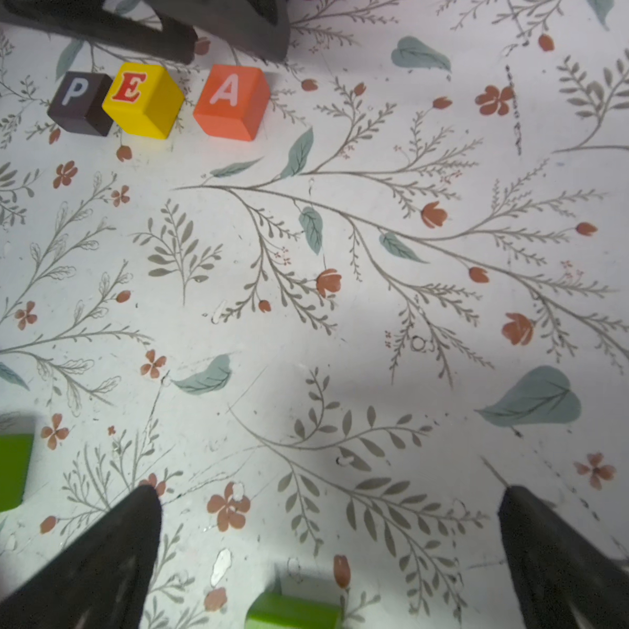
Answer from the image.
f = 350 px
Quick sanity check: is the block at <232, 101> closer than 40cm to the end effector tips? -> yep
